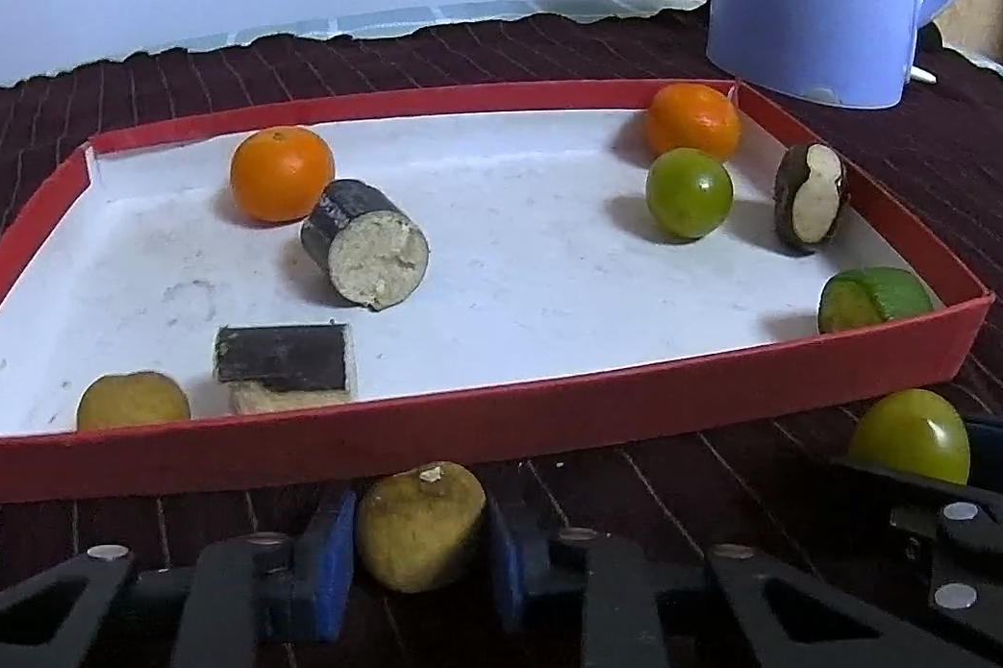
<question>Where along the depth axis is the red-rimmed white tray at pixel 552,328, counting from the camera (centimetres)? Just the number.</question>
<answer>22.0</answer>
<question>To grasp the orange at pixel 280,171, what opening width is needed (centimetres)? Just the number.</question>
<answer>4.0</answer>
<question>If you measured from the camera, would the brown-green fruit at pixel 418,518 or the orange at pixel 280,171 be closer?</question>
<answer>brown-green fruit</answer>
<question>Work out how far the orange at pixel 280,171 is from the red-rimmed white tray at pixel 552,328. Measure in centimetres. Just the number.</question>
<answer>12.0</answer>
